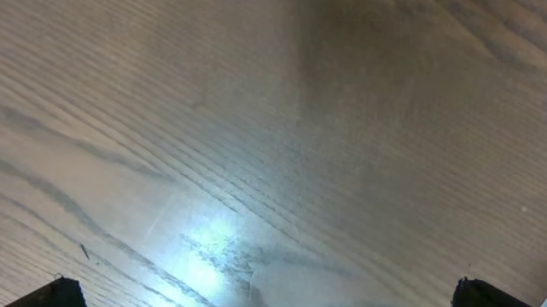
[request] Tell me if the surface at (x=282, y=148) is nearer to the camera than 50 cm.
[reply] yes
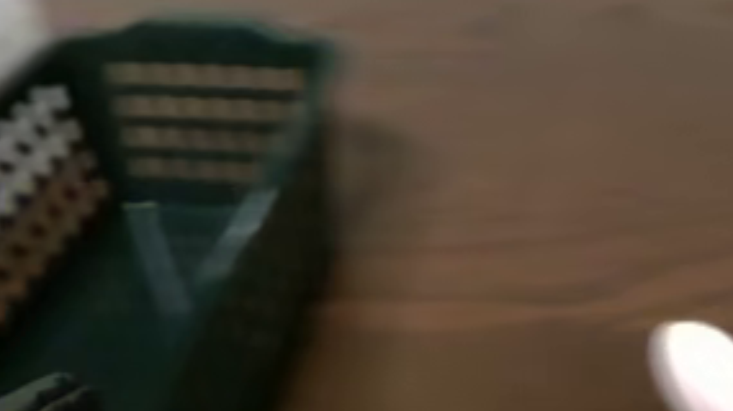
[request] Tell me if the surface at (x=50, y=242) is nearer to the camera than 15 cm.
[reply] no
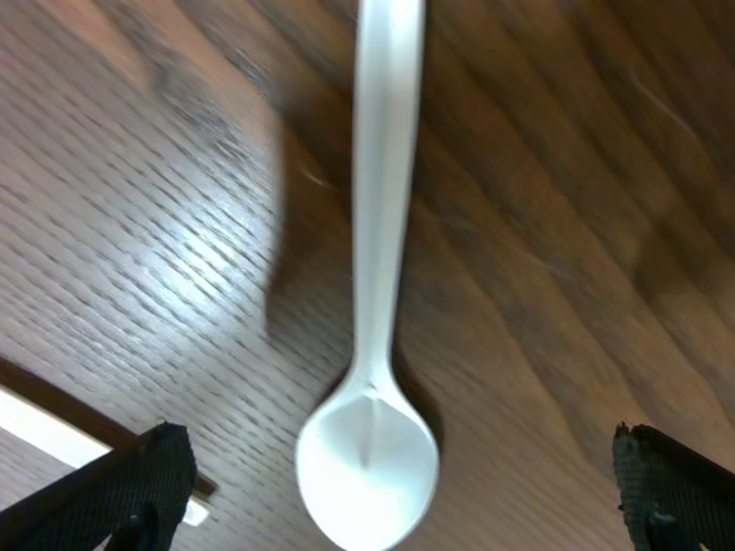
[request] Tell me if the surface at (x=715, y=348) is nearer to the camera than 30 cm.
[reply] yes
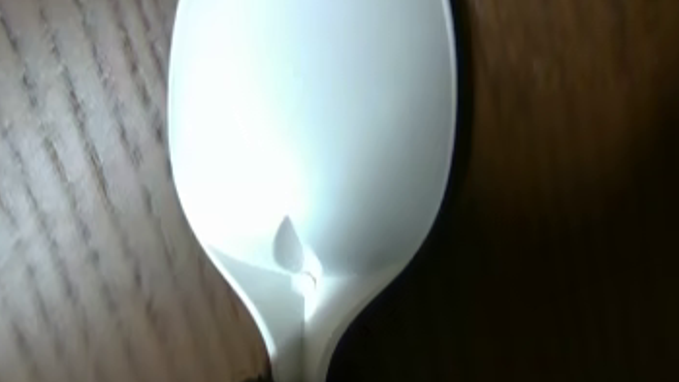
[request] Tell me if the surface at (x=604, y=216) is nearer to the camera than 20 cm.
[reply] yes
